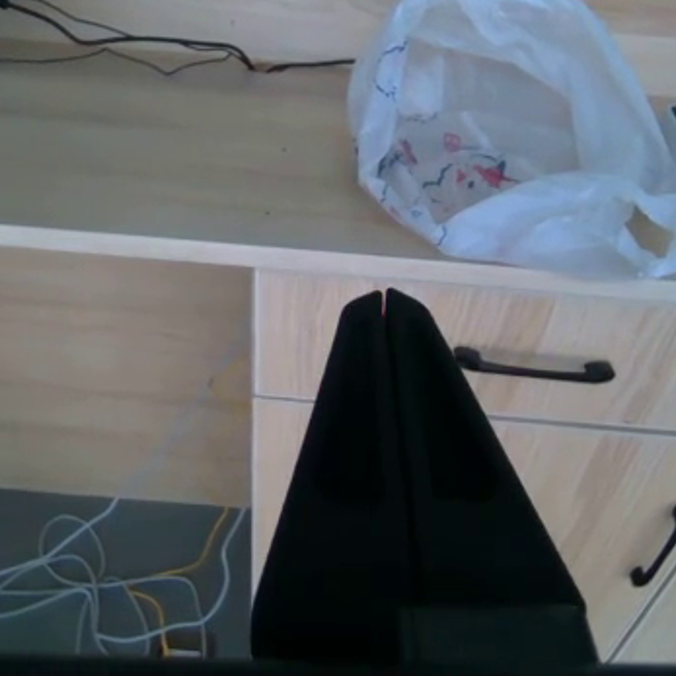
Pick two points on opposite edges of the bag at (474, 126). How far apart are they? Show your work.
True size ≈ 25.5 cm
Opposite edges: (351, 126), (659, 126)
Size in pixels = 659 − 351 = 308 px
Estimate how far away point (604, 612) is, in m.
0.735
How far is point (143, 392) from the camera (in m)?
1.241
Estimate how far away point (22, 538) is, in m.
1.337
